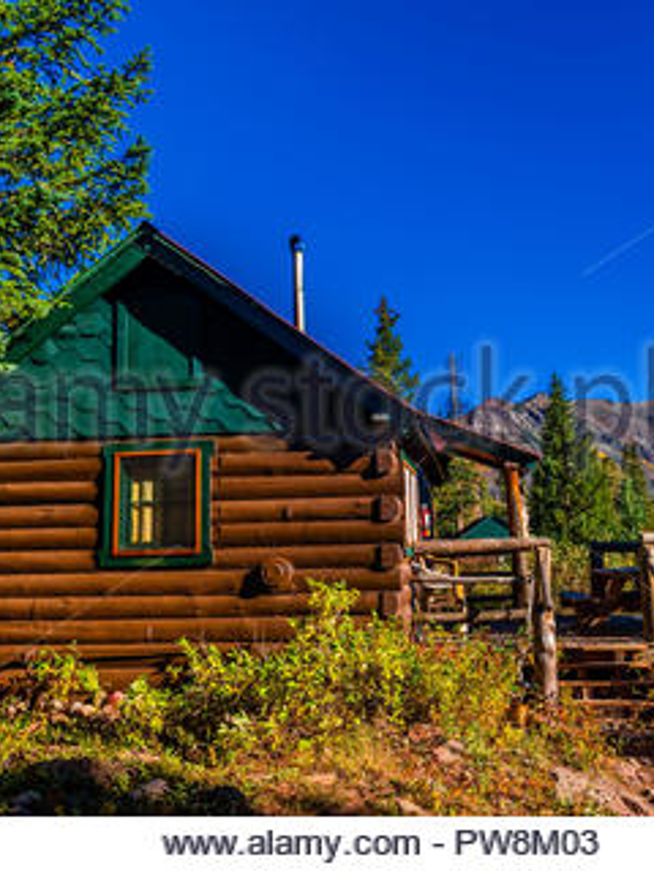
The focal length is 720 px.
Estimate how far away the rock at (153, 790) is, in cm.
595.1
